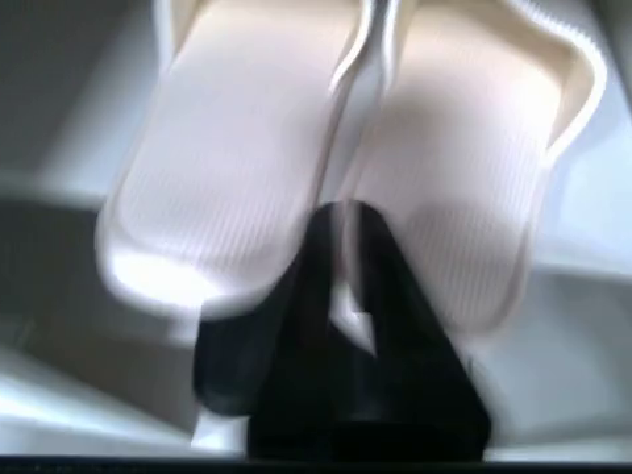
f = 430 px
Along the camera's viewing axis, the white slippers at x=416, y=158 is 163 mm out.
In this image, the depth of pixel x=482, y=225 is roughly 155 mm.
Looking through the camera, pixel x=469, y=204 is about 157 mm away.
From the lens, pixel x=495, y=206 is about 160 mm away.
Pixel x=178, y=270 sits 147 mm from the camera.
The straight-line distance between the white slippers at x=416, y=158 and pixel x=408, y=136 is 12 mm.
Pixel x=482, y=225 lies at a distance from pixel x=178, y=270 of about 109 mm.
